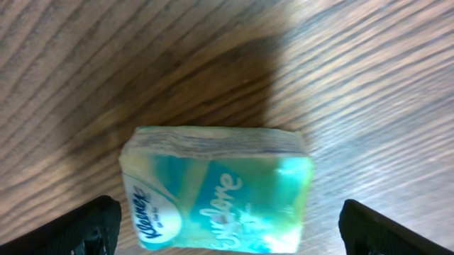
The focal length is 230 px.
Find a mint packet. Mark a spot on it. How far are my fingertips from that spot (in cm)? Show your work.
Where the fingertips would meet: pixel (225, 209), depth ≈ 9.5 cm
Mint packet: pixel (216, 180), depth ≈ 8.5 cm
Ahead = object depth - fingertip depth = 8.5 - 9.5 = -1.0 cm
Right of the fingertips ≈ -0.3 cm
Down from the fingertips ≈ -1.4 cm
Total distance = √(ahead² + right² + down²) = √((-1.0)² + (-0.3)² + (-1.4)²) = 1.7 cm
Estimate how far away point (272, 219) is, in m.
0.088
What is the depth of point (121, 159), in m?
0.089
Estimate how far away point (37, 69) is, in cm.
9.8
